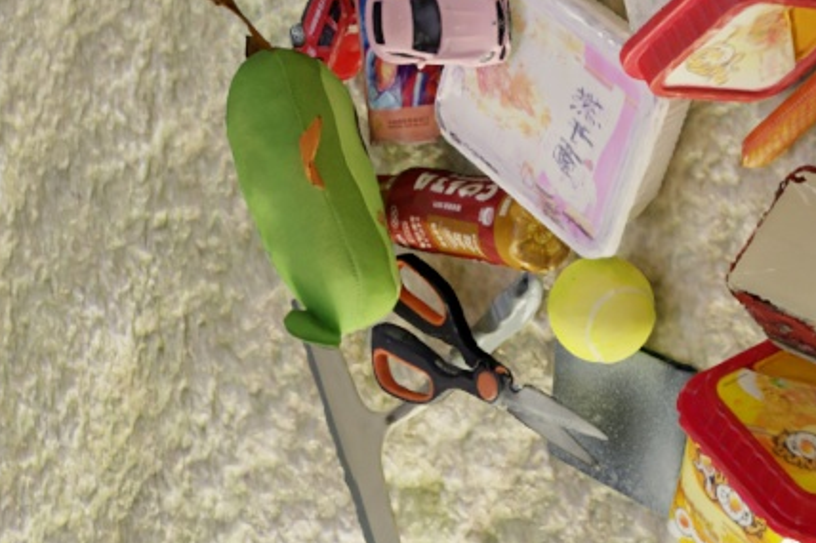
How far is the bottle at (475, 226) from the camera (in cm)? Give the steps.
Endpoints: (385, 217), (572, 252)
Actual span ≈ 12.6 cm
Span in the image = √((572 − 385)² + (252 − 217)²) = 190 px
Focal length ≈ 1750 px
Distance from the camera = focal length × actual span ÷ span in the image = 1750 × 12.6 ÷ 190 = 116.1 cm
